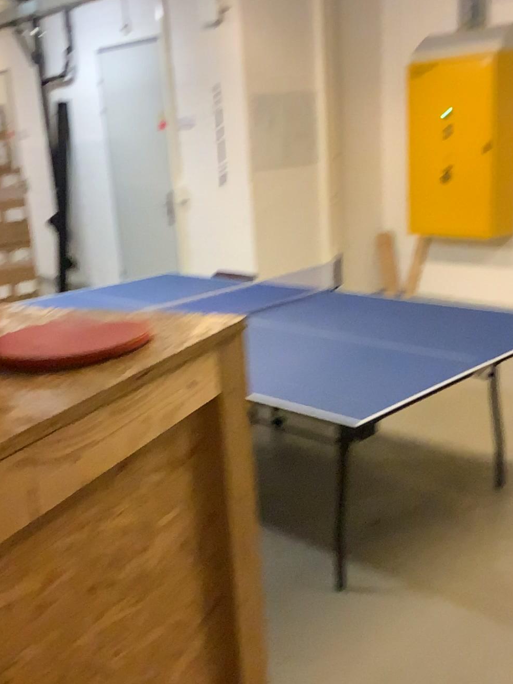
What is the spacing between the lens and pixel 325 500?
362 centimetres

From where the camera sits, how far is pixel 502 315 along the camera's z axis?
138 inches

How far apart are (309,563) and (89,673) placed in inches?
95.7

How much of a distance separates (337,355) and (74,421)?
7.90 feet

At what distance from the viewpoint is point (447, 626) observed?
2662 mm

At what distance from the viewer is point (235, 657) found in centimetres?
99

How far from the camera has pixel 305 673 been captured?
2.47 metres

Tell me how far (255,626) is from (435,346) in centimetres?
223

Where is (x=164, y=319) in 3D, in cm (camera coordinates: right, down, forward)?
(-9, -2, 85)

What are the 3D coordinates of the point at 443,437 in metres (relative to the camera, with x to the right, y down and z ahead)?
(0.94, 0.48, 4.16)

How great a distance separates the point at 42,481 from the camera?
64cm

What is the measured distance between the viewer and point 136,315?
2.87ft

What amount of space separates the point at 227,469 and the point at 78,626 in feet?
0.84

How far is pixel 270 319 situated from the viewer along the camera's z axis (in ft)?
11.4

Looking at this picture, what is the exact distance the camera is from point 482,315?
3540mm

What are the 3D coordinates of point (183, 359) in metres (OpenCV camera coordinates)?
(-0.07, 0.02, 0.80)
